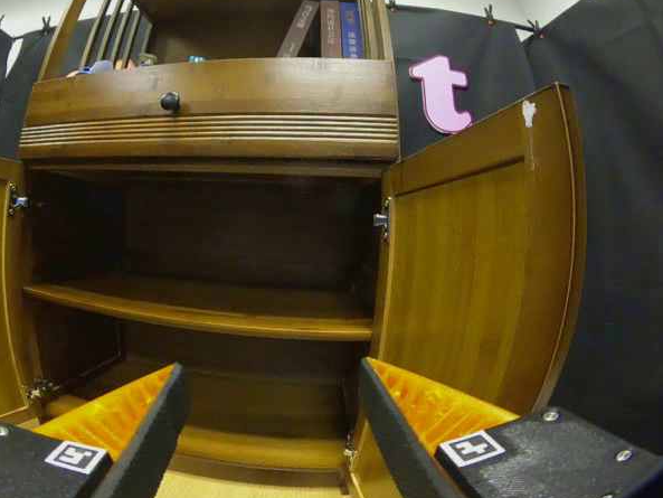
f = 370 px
What's the additional depth of the top shelf at (220, 28) compared with point (217, 468)? Round it. 23 centimeters
What's the additional depth of point (142, 359) compared with point (263, 426)? Round it. 18 centimeters
What's the additional depth of the shoe cabinet at (209, 235) compared with point (386, 170)? Round it. 37 centimeters
